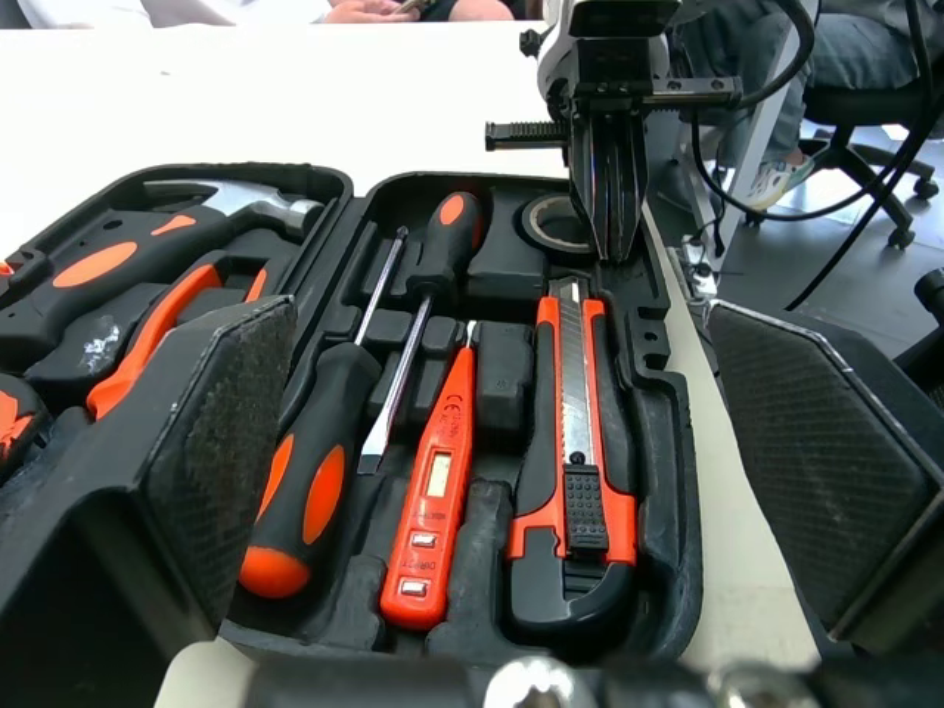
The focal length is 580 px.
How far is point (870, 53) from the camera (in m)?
1.188
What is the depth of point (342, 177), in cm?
30.8
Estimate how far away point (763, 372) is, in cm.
8.3
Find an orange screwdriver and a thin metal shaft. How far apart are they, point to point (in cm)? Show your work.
Orange screwdriver: pixel (421, 559), depth ≈ 16.0 cm
Thin metal shaft: pixel (388, 272), depth ≈ 26.1 cm
Gap across the image ≈ 9.8 cm
Depth gap = 26.1 - 16.0 = 10.1 cm
Distance = √(gap across the image² + depth gap²) = √(9.8² + 10.1²) = 14.1 cm
